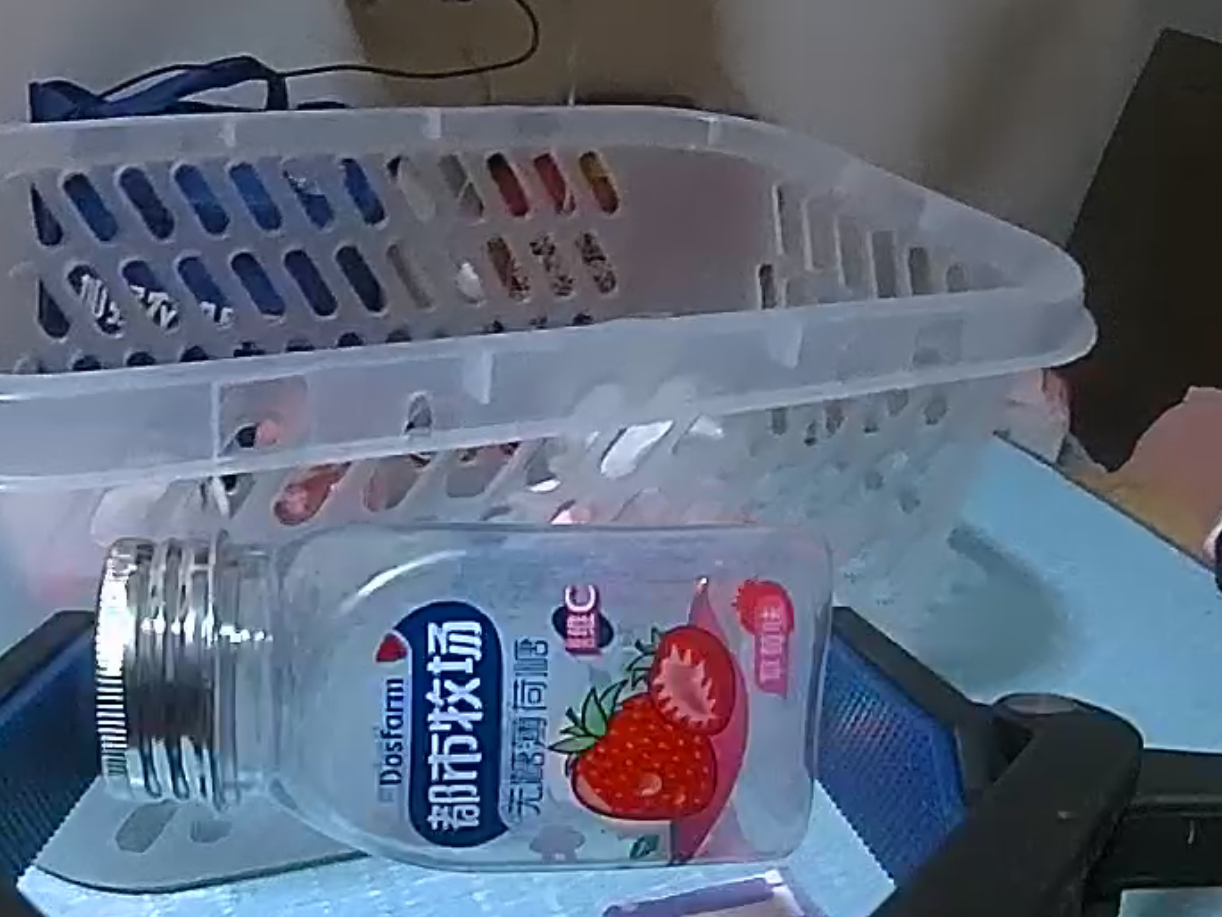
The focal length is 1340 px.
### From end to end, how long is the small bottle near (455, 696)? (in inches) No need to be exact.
3 inches.

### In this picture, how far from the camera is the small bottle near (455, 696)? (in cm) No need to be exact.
13 centimeters.

